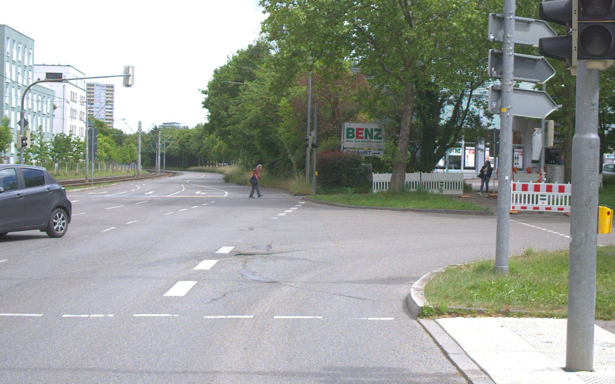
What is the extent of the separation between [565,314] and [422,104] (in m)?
36.0

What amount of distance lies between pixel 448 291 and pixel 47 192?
11783mm

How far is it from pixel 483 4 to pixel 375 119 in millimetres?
21133

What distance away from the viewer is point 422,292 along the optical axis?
488 inches

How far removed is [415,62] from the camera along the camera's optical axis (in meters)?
47.4

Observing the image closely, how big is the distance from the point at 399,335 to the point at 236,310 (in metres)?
2.30

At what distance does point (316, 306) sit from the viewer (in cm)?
1218

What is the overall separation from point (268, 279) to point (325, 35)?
34.0m

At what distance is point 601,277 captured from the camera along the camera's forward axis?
47.2 feet

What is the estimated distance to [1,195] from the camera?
2074 centimetres

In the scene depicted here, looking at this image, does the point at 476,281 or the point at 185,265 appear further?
the point at 185,265

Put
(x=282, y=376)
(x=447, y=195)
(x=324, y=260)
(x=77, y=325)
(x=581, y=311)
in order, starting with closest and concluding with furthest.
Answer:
(x=282, y=376)
(x=77, y=325)
(x=581, y=311)
(x=324, y=260)
(x=447, y=195)

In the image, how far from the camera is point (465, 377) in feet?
26.9

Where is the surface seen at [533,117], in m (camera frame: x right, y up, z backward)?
(2.95, 0.97, -14.35)

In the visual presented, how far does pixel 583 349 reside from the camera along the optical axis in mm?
9351

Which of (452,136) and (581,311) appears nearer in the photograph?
(581,311)

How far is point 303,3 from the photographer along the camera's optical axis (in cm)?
4341

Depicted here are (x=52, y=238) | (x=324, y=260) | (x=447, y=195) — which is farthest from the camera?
(x=447, y=195)

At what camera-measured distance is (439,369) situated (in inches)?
337

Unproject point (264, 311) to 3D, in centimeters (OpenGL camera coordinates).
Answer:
(-46, -126, -1174)

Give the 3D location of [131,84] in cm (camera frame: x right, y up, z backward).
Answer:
(-843, 512, -5287)

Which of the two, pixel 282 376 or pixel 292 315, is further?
pixel 292 315

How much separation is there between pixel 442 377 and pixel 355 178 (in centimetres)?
4563
